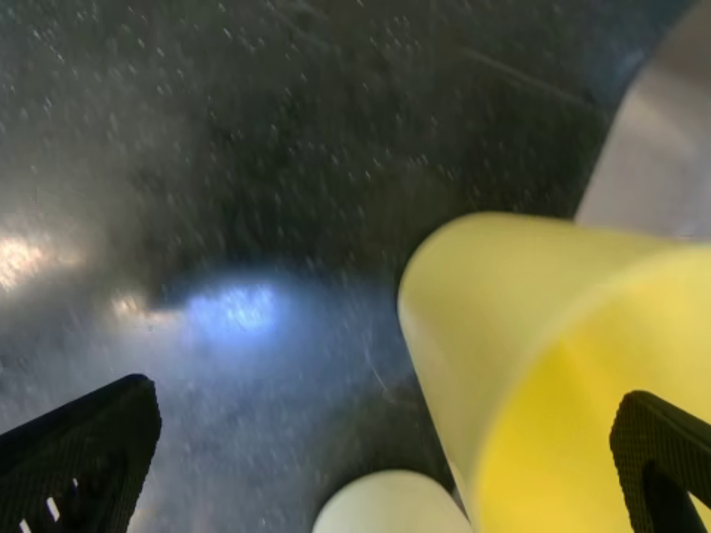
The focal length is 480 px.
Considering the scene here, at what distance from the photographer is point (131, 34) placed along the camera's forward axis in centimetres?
12.3

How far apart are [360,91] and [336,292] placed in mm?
62

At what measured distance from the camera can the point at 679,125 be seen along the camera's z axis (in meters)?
0.170

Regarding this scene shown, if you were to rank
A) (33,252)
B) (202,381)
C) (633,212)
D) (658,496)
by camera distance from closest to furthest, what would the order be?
(658,496)
(33,252)
(202,381)
(633,212)

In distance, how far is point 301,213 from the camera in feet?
0.482

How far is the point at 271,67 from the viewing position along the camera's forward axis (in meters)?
0.133

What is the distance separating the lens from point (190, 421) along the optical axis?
15.7 cm

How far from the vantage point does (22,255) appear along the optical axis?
0.131 metres

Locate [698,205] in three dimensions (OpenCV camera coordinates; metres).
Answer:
(0.133, -0.024, 0.184)

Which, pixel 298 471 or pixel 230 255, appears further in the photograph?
pixel 298 471

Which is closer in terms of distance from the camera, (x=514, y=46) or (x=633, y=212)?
(x=514, y=46)

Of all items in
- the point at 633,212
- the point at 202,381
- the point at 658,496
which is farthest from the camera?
the point at 633,212

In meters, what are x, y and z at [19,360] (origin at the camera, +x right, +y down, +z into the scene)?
(-0.097, 0.027, 0.138)

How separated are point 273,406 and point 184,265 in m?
0.057

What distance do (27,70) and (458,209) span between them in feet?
0.412

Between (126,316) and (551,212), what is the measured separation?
142 mm

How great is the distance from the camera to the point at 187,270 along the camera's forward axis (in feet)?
0.469

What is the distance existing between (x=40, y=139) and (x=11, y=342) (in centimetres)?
5.8

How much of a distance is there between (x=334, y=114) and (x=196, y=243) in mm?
55

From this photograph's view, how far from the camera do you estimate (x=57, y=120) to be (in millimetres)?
124

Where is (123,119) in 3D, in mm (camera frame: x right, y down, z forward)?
(-61, -39, 127)

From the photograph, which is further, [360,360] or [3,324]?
[360,360]

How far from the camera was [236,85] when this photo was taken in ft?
0.434
